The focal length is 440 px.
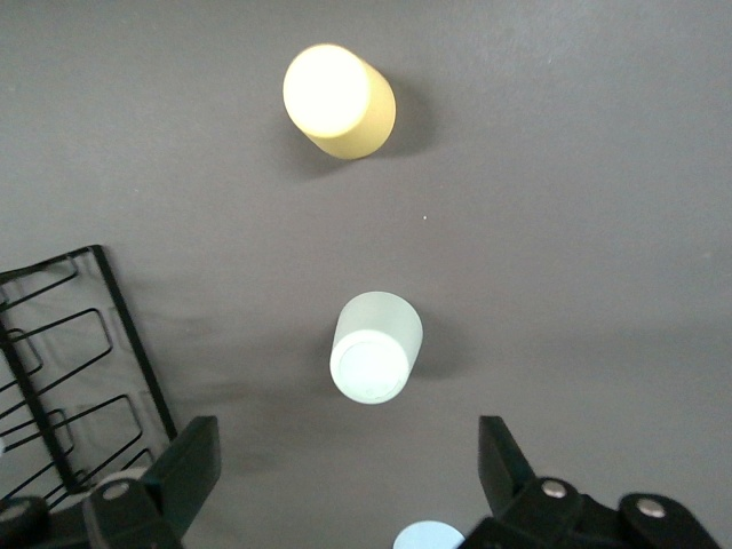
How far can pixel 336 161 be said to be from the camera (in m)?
0.37

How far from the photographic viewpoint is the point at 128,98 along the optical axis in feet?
1.23

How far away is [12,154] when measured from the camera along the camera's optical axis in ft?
1.29

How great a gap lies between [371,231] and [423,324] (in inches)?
3.69

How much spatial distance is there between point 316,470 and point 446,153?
12.55 inches

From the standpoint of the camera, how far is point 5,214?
1.329 ft

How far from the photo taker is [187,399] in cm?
42.7

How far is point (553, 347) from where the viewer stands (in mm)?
384

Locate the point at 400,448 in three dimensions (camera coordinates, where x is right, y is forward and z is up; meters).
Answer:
(0.030, 0.417, -0.163)

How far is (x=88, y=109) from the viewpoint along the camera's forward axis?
379 mm

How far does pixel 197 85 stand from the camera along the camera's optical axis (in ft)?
1.20

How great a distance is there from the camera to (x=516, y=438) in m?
0.41

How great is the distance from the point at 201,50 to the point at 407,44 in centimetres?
16.9

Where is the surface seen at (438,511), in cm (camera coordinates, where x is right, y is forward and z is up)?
(6.8, 42.7, -22.9)

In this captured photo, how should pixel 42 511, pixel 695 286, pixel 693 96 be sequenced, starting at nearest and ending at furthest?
pixel 42 511, pixel 693 96, pixel 695 286

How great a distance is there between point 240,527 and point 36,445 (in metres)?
0.23

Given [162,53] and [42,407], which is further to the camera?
[42,407]

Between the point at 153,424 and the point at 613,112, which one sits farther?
the point at 153,424

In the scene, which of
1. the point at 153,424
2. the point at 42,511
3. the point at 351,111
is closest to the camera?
the point at 42,511

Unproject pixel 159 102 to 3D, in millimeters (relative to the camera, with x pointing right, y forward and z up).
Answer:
(-178, 373, 148)

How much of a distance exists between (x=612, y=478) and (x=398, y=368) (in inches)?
10.05

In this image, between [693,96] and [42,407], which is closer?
[693,96]

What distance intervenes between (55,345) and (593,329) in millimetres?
501
